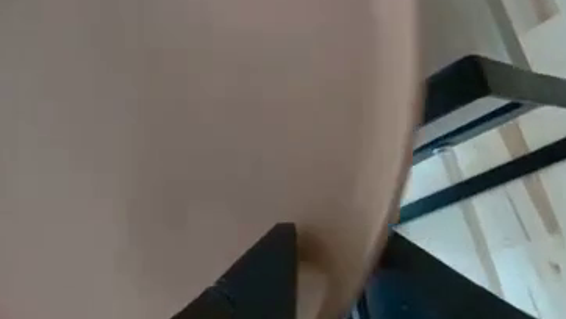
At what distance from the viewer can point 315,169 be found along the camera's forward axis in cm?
9.7

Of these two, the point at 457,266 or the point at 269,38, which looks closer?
the point at 269,38

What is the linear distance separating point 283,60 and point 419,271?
4.9 centimetres

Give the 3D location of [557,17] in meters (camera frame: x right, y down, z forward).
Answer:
(0.152, -0.079, 0.277)

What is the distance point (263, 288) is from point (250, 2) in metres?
0.062

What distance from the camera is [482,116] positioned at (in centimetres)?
15.1

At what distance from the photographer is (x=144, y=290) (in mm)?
122

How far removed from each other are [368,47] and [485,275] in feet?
0.830

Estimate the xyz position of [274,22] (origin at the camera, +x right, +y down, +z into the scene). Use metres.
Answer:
(-0.002, -0.028, 0.104)

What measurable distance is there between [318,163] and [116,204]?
5.9 centimetres

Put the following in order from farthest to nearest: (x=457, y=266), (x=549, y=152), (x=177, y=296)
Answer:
(x=457, y=266) → (x=549, y=152) → (x=177, y=296)

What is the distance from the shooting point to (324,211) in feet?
0.317

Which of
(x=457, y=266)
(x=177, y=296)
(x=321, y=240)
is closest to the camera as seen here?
(x=321, y=240)

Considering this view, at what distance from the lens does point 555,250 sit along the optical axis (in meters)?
0.271

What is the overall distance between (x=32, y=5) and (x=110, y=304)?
8.2cm

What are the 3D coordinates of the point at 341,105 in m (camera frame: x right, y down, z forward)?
(0.011, -0.010, 0.094)

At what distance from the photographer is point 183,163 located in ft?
0.389

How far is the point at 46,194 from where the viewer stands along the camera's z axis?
0.451 feet

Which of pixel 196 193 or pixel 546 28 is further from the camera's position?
pixel 546 28

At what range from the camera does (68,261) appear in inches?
5.23

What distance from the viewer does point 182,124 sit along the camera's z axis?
11.9 cm

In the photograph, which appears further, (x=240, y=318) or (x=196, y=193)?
(x=196, y=193)

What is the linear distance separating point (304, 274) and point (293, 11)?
0.052 meters
